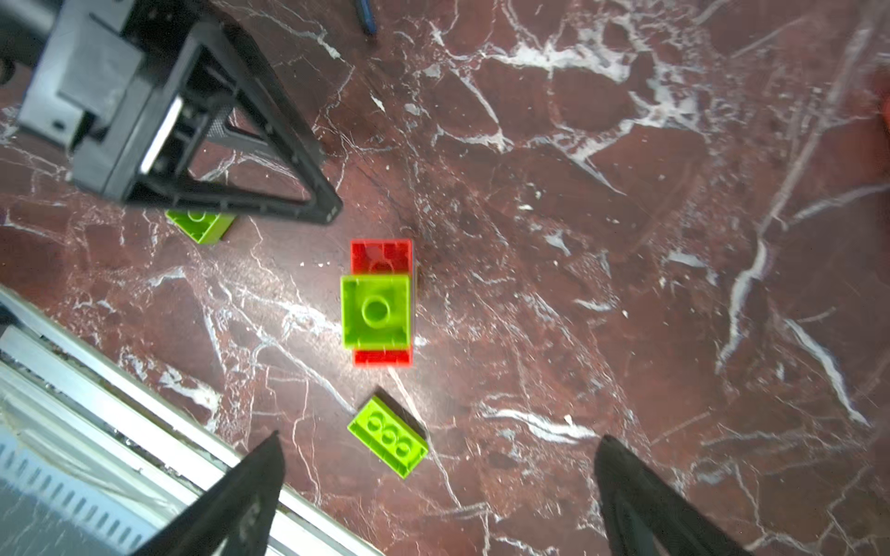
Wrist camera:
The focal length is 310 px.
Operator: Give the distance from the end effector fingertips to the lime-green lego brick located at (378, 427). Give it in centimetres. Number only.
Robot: 19.3
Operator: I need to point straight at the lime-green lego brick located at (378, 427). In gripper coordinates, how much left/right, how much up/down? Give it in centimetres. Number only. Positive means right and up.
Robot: (-5.2, -14.1)
